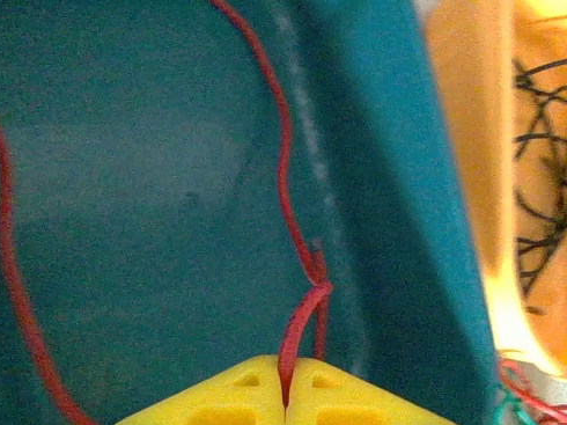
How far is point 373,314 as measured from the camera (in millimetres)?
205

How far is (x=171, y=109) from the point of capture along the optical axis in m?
0.19

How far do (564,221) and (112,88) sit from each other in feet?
0.95

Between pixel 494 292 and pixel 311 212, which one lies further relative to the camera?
pixel 311 212

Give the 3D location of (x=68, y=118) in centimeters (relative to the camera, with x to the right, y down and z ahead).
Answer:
(-7.8, -3.4, 16.4)

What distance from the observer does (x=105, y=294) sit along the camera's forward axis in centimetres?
16.1

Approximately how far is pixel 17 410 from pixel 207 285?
0.07 metres

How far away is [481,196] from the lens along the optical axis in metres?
0.20

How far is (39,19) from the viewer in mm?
164

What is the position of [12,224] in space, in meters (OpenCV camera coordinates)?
(-0.090, 0.004, 0.149)

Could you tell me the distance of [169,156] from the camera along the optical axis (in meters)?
0.18

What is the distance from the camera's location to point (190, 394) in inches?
2.91

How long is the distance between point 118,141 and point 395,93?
0.11m

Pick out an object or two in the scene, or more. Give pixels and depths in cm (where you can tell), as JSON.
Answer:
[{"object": "teal tray", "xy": [405, 145], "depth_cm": 18.4}, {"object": "red cable", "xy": [281, 156]}]

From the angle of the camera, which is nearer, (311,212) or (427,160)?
(427,160)

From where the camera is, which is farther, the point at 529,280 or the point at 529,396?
the point at 529,280

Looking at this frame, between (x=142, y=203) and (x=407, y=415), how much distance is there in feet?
0.43

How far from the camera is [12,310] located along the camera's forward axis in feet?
0.47
